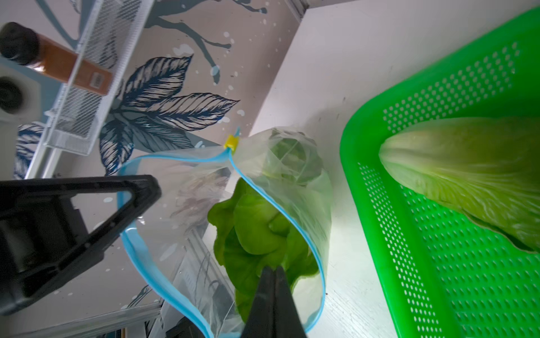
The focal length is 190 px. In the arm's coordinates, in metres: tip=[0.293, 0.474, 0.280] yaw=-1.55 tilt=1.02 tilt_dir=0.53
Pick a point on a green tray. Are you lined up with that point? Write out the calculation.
Green tray: at (460, 283)
Going straight down, the gripper lands at: (379, 258)
Error right in the image ~ 0.086 m
Error up in the image ~ -0.025 m
Image right, in the arm's axes = (cos(yaw), sin(yaw)) = (cos(-1.55), sin(-1.55)) = (0.021, -1.000)
Image up, in the arm's axes = (-sin(yaw), cos(yaw)) = (1.000, 0.021)
Move = error right * image right + error up * image up = 0.086 * (0.021, -1.000) + (-0.025) * (1.000, 0.021) = (-0.023, -0.087) m
Target = tip + move = (0.293, 0.474) + (-0.023, -0.087) = (0.270, 0.387) m
Length of the move = sqrt((-0.023)**2 + (-0.087)**2) = 0.090 m
Lined up (within 0.02 m)? 0.090 >= 0.02, so no
